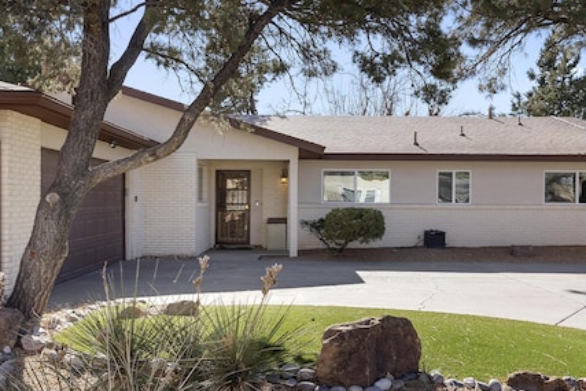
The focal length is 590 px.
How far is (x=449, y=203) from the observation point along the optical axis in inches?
673

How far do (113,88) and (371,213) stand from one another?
9.11 m

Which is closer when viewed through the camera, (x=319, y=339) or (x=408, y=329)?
(x=408, y=329)

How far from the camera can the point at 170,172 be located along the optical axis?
1510cm

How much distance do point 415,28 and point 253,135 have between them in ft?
26.0

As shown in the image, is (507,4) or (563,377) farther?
(507,4)

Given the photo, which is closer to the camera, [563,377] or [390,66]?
[563,377]

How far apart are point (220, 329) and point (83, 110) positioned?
11.8 feet

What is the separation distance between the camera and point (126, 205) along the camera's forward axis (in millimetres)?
14053

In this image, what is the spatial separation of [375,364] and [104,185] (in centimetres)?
939

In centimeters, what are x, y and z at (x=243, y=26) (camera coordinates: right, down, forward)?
(-65, -223, 782)

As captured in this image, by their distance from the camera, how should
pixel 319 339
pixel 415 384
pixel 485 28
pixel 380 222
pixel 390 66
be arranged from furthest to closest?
pixel 380 222 > pixel 485 28 > pixel 390 66 > pixel 319 339 > pixel 415 384

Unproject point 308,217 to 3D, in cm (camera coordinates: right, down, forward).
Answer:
(44, 64, 1688)

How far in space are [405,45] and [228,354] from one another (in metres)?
5.02

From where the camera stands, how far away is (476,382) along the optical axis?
4789mm

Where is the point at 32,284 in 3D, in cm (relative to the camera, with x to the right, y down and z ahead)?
(-294, 101, 665)

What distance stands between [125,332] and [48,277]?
9.47ft

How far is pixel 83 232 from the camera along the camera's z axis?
443 inches

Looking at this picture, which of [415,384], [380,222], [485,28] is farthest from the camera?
[380,222]

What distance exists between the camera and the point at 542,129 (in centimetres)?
1905

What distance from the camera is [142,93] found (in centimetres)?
1500

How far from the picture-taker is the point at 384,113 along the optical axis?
103 ft

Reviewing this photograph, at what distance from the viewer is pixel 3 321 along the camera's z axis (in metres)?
5.98
